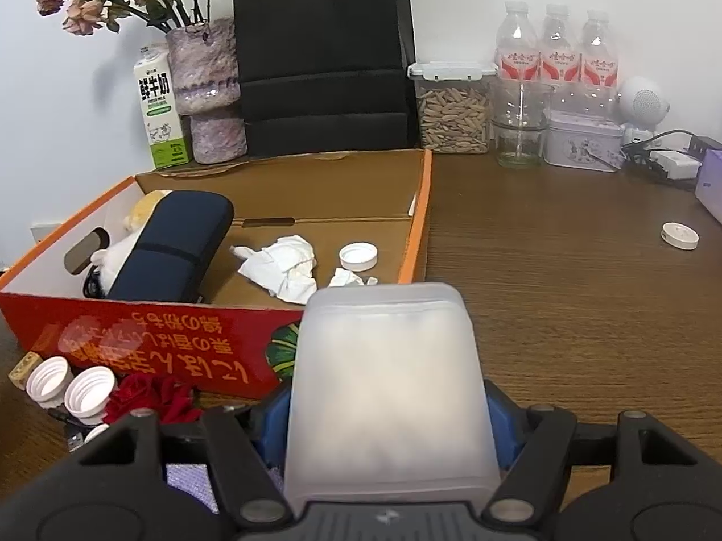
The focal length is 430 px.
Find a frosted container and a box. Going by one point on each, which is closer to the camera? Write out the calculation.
Frosted container: pixel (390, 416), depth ≈ 9.6 cm
Box: pixel (235, 344), depth ≈ 20.1 cm
Compare the depths: 9.6 < 20.1
Closer to the camera: frosted container
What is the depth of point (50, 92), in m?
0.73
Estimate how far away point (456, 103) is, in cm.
53.3
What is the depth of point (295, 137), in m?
0.59
